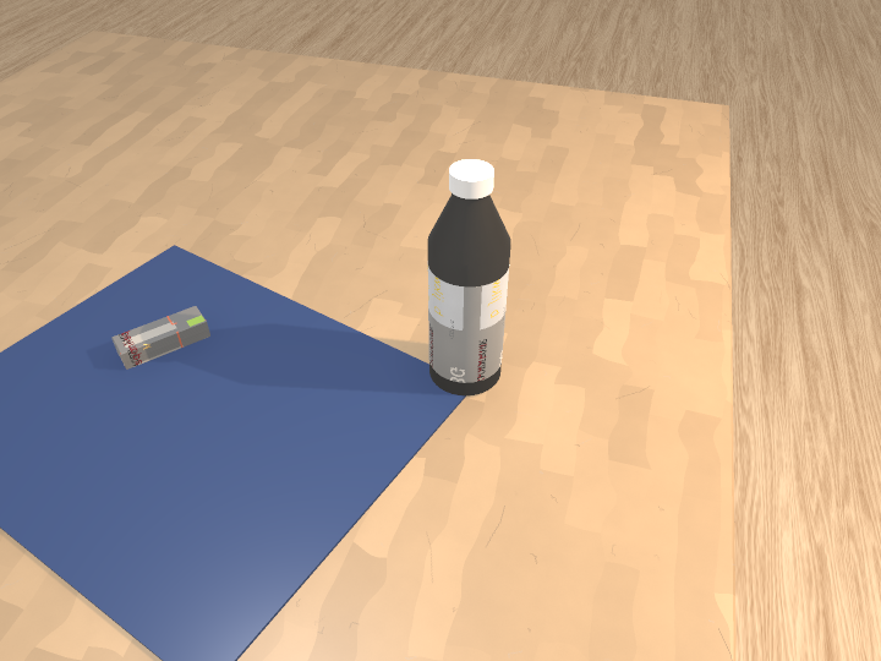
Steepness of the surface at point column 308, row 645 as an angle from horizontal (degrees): 0
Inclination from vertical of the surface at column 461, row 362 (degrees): 0
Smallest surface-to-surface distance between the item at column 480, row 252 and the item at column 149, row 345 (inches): 7.6
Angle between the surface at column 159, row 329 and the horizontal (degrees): 0
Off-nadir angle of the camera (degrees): 48
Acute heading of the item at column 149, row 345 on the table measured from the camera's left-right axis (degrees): 35
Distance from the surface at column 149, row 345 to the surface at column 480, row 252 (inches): 11.7
